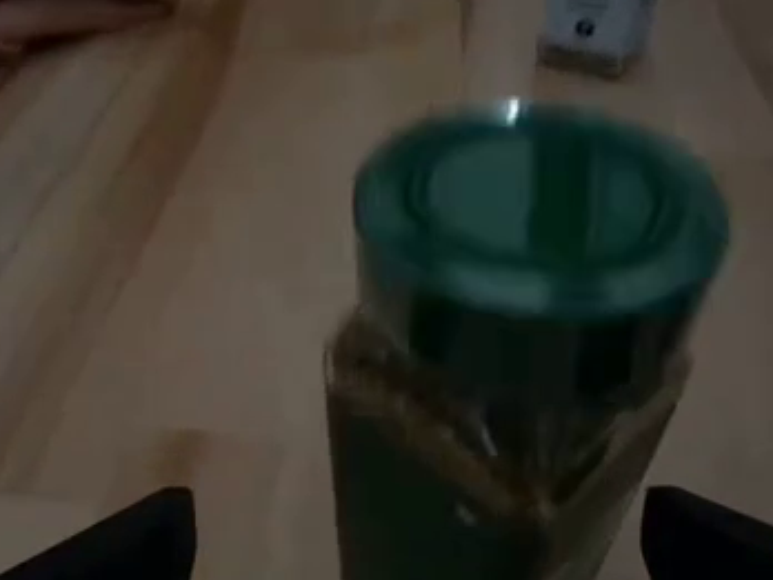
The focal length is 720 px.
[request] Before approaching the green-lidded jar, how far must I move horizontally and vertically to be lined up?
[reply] Right 8 millimeters and up 25 millimeters.
